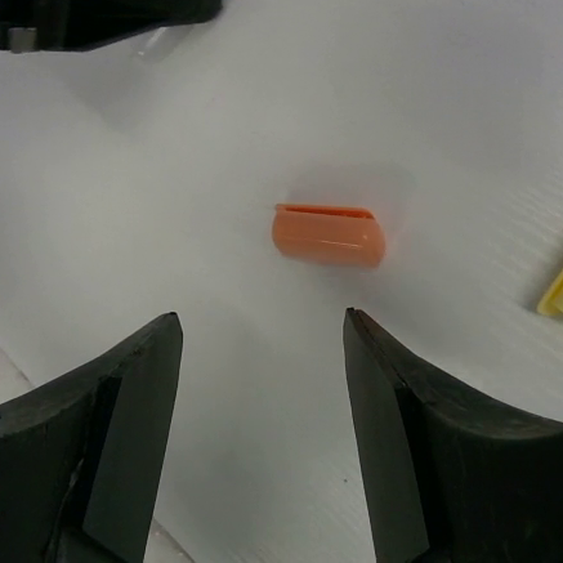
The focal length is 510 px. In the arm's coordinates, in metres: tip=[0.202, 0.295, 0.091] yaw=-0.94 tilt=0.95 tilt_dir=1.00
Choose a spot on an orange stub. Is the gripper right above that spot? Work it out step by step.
Orange stub: pixel (329, 233)
Going straight down, the gripper lands at: (336, 303)
Offset right in the picture ≈ 0.004 m
Offset up in the picture ≈ 0.028 m
Picture right, in the arm's axes = (cos(yaw), sin(yaw)) = (cos(-0.94), sin(-0.94)) = (0.590, -0.808)
Picture up, in the arm's axes = (-sin(yaw), cos(yaw)) = (0.808, 0.590)
Move = offset right · picture right + offset up · picture up = 0.004 · (0.590, -0.808) + 0.028 · (0.808, 0.590) = (0.025, 0.013) m
Target = tip + move = (0.202, 0.295) + (0.025, 0.013) = (0.227, 0.308) m
Length of the move = √(0.025² + 0.013²) = 0.028 m
Lined up (within 0.02 m)? 0.028 ≥ 0.02, so no
